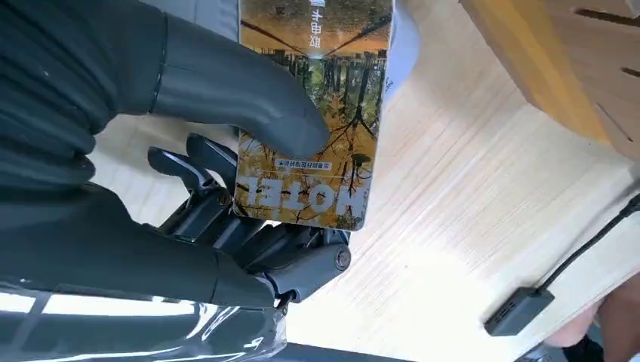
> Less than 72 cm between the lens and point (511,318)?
Yes.
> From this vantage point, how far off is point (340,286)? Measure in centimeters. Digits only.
24.5
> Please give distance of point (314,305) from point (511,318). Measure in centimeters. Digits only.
25.9
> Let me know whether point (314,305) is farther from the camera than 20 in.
No.
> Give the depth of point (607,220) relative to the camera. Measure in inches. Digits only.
12.4
